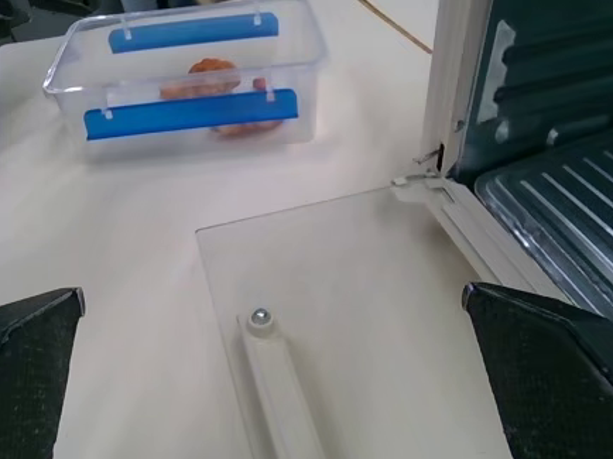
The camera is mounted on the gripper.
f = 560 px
1. From where the camera sits, does point <194, 350> lie nearer than point <598, 115>? Yes or no?
yes
2. Judging from the image, how far is point <64, 153> from point <598, 115>? Use cm. No need to be exact.
37 cm
3. How much larger is the depth of point <129, 60> than that of point <602, 246>? Use cm. No need to be exact.
20 cm
